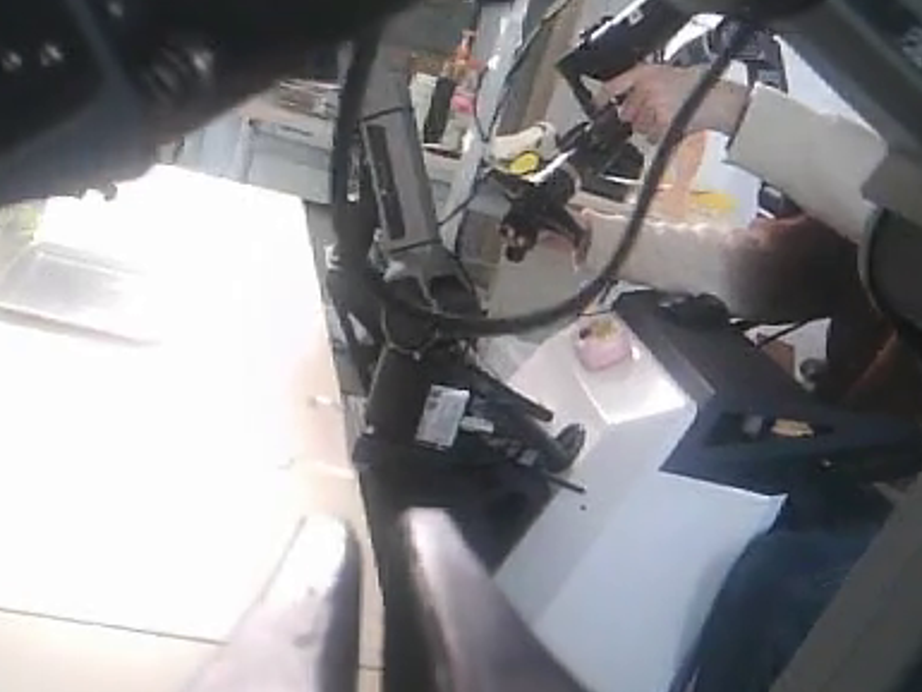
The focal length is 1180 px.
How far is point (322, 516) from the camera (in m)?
0.832
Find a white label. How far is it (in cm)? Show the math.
Location: (446, 405)
Endpoints: (432, 447), (452, 388)
Span in pixels = √((452 − 432)² + (447 − 388)²) = 62 px
Real span ≈ 5.3 cm
Depth = focal length × real span ÷ span in pixels = 1180 × 5.3 ÷ 62 = 100.9 cm
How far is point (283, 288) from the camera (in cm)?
123.6
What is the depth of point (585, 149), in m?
1.081
